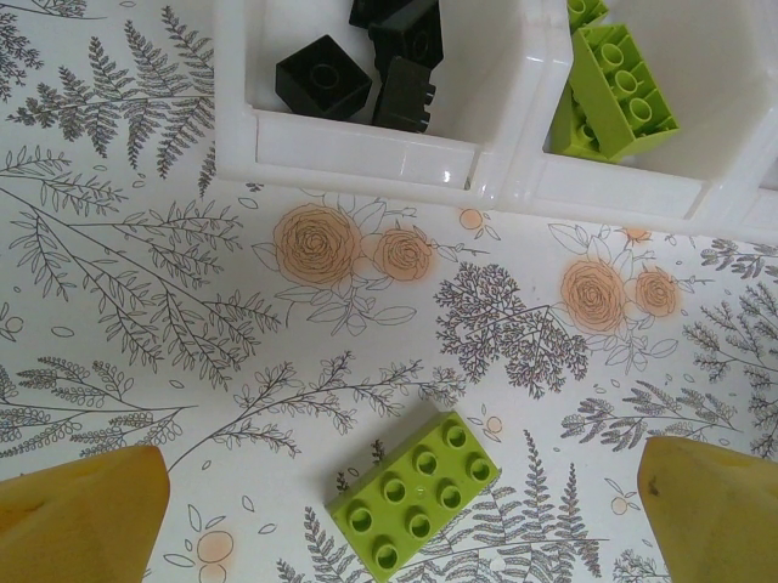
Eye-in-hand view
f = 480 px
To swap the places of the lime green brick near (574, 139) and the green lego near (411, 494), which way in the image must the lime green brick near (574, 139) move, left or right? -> left
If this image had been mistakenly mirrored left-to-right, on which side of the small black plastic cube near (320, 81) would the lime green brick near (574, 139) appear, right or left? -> left
